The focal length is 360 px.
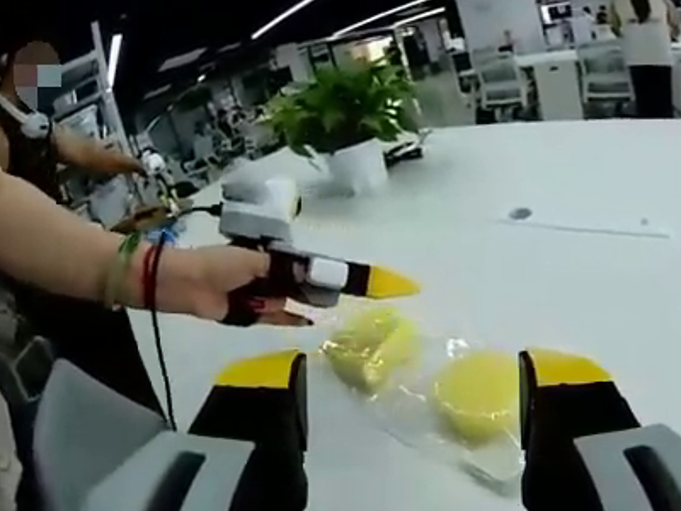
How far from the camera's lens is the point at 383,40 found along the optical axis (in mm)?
5081

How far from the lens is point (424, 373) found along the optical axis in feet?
1.183

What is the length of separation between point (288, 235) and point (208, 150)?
20.356 feet

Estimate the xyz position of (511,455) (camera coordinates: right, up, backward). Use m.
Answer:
(0.128, -0.173, -0.241)

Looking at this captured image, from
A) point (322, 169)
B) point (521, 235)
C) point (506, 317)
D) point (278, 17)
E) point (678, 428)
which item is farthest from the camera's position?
point (278, 17)

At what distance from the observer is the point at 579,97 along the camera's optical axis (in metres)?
2.335

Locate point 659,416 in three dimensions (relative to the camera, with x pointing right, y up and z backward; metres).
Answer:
(0.248, -0.153, -0.188)

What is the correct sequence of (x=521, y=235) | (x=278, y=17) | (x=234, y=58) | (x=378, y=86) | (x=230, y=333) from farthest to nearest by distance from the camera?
1. (x=234, y=58)
2. (x=278, y=17)
3. (x=378, y=86)
4. (x=230, y=333)
5. (x=521, y=235)

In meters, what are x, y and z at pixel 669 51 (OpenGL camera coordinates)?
(2.219, 1.337, -1.367)

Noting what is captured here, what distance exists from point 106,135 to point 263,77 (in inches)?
170.00

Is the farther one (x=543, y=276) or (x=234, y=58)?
(x=234, y=58)

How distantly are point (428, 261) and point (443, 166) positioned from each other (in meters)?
0.439

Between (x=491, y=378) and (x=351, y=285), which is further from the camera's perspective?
(x=351, y=285)

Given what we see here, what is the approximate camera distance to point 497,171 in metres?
0.734

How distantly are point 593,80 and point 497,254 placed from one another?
9.656ft

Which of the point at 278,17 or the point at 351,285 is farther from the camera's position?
the point at 278,17

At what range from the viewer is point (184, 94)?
17.750 feet

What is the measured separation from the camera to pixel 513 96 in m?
2.782

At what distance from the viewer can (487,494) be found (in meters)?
0.221

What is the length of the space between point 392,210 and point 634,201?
48.1cm

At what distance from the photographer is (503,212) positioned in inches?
22.73

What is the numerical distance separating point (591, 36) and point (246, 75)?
18.647 feet

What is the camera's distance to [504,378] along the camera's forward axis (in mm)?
268
